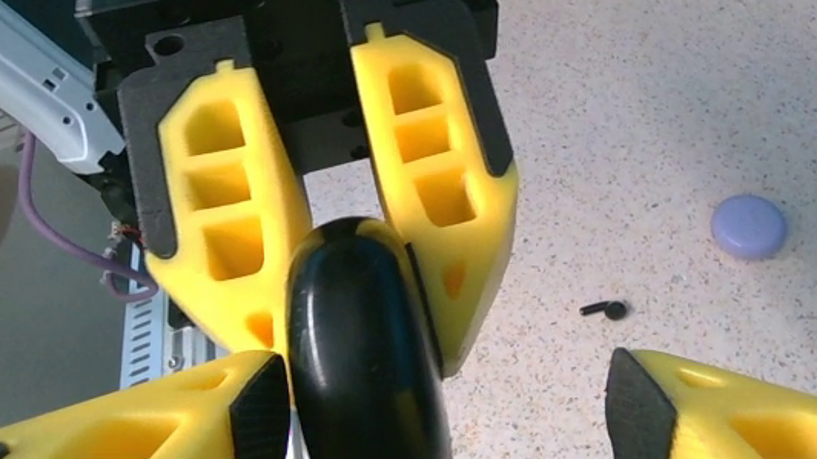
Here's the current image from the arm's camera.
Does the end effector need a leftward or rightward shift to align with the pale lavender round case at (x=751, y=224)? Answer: Right.
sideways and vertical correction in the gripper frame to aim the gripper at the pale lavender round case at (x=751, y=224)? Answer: Right by 22.0cm, down by 15.9cm.
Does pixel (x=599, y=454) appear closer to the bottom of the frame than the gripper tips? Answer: Yes.
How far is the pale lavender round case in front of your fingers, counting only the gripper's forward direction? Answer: 29.2cm.
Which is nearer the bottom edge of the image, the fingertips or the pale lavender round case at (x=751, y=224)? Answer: The fingertips.
